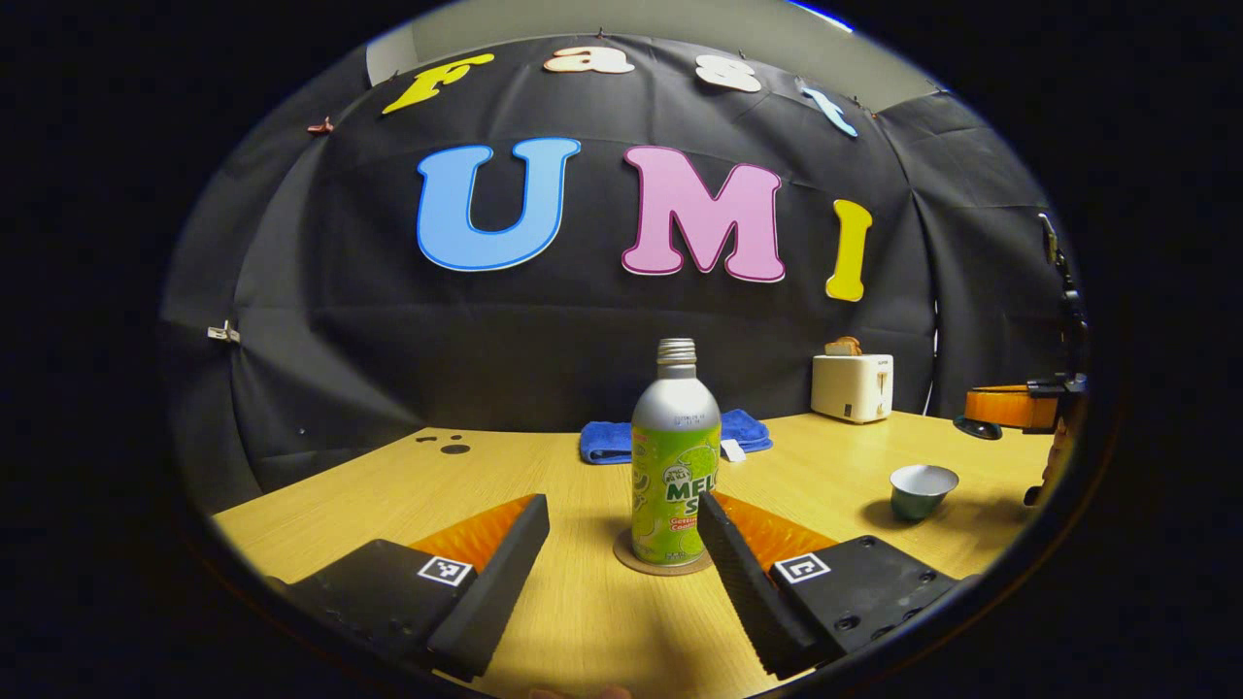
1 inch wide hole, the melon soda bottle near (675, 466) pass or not nope
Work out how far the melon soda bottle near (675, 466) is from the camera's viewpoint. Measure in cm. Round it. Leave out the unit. 16
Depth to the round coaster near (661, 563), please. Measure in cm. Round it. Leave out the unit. 16
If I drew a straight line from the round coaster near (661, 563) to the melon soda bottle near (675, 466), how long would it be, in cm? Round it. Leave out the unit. 9
